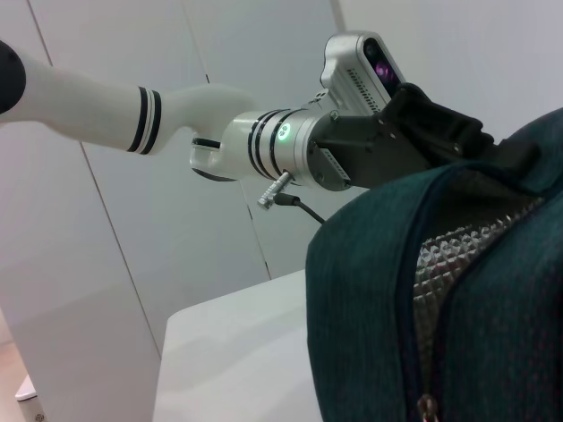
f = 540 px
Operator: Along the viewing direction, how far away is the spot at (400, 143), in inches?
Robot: 12.3 inches or so.
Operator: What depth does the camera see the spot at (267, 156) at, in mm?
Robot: Roughly 418 millimeters.
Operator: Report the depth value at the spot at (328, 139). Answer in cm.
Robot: About 37.4 centimeters from the camera.
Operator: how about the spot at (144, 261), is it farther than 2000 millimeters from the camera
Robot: no
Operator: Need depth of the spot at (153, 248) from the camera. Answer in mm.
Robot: Looks like 1516 millimeters.
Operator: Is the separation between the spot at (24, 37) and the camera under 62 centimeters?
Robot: no
